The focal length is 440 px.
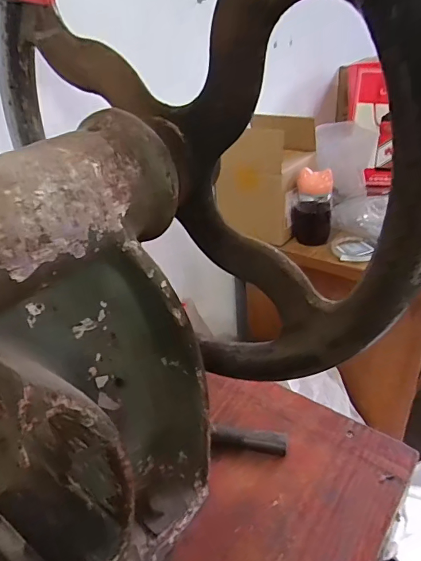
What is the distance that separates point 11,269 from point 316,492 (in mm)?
370

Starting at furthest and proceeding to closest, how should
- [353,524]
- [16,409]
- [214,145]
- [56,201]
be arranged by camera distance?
[353,524]
[214,145]
[56,201]
[16,409]

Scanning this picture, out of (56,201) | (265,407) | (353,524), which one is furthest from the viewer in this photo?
(265,407)

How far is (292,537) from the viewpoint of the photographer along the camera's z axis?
1.319ft

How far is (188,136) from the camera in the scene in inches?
12.86

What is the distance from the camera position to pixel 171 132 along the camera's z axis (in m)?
0.33

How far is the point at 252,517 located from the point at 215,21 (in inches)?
16.59

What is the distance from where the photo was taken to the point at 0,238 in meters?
0.22

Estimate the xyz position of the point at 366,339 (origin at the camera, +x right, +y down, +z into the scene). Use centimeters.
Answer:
(11.0, 4.2, 30.8)

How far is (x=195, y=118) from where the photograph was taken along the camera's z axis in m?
0.32

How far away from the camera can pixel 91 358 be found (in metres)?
0.34

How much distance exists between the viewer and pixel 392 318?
29.1cm

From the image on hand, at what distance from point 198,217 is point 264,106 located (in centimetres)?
91.1

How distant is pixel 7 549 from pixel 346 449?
1.109 feet

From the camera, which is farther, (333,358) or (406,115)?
(333,358)

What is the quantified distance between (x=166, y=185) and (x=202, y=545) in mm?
328

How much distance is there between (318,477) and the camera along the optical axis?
45.1 centimetres

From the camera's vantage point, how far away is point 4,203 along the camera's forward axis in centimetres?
22.2

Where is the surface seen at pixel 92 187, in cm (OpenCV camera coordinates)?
(-7.0, -5.5, 25.8)

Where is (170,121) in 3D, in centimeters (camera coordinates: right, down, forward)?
(-3.0, -11.9, 32.8)

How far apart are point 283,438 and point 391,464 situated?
11.6 centimetres

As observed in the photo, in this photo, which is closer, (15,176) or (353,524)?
(15,176)

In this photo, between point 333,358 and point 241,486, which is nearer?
point 333,358
